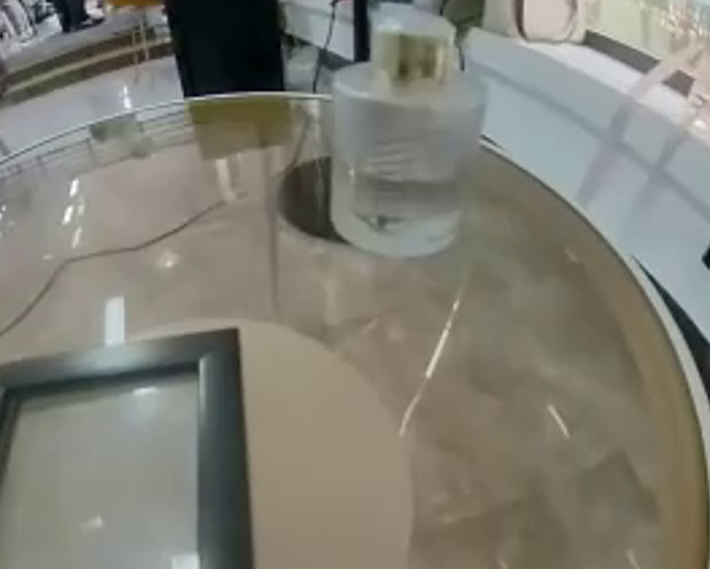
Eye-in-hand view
The range from the camera to pixel (x=17, y=114) is 208.4 cm.
Of pixel (x=225, y=157) and pixel (x=60, y=71), the camera is closer to pixel (x=225, y=157).
Looking through the camera, pixel (x=68, y=33) is about 283.9 cm away.
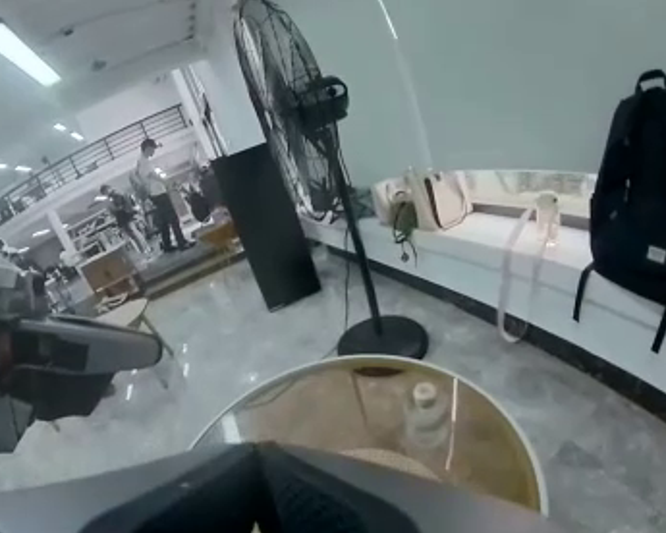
The range from the camera to pixel (x=468, y=176) is 148.8 cm.
Of pixel (x=475, y=111) and pixel (x=132, y=151), the camera is closer to pixel (x=475, y=111).
Looking through the camera, pixel (x=114, y=197) is about 324.5 cm away.
